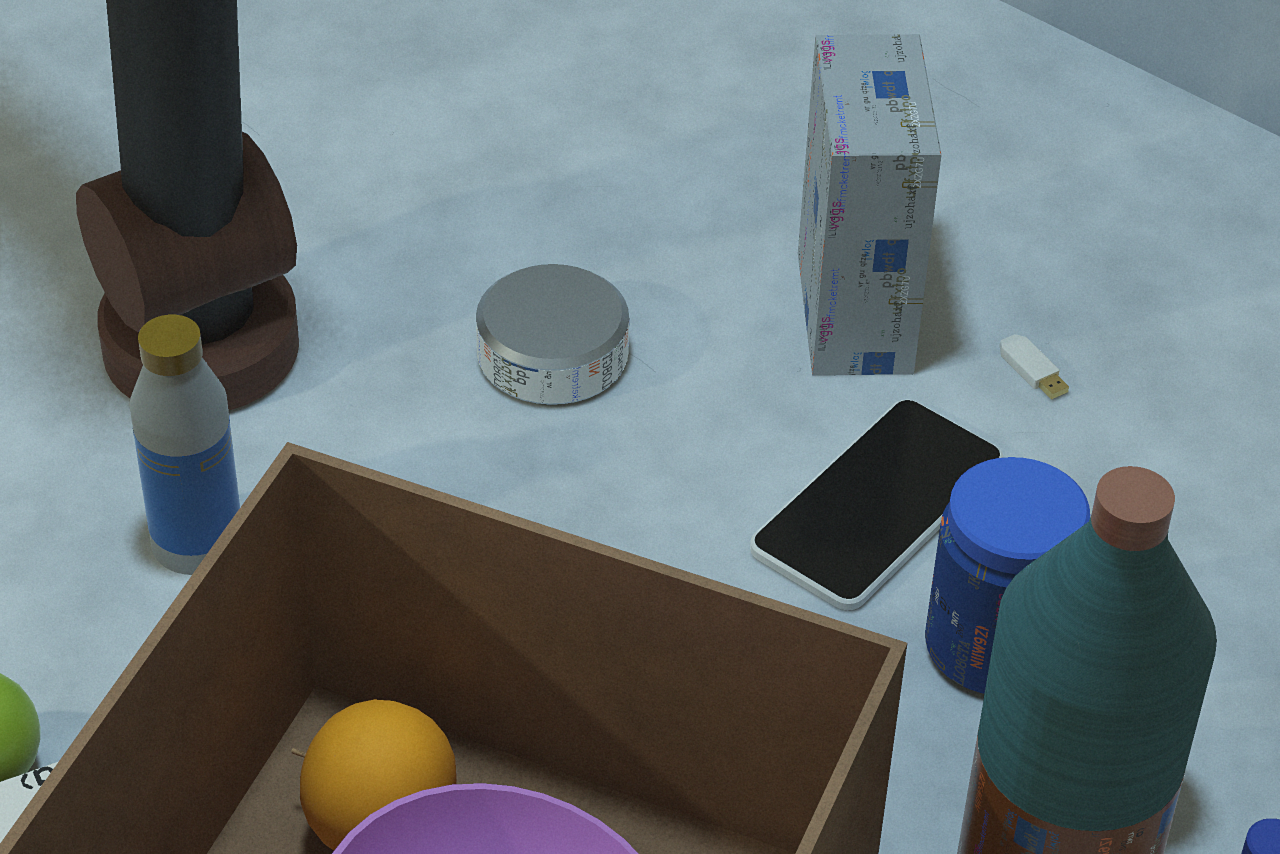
**how far between the jar located at (990, 552) and the can located at (552, 334)
(A) 0.31 metres
(B) 1.42 metres
(C) 0.67 metres**
A

**how far between the bottle located at (1092, 687) and the box located at (867, 203)
(A) 0.44 metres
(B) 0.28 metres**
A

**how far between pixel (277, 494) and pixel (118, 388)
(A) 0.13 metres
(B) 0.06 metres
(C) 0.30 metres**
C

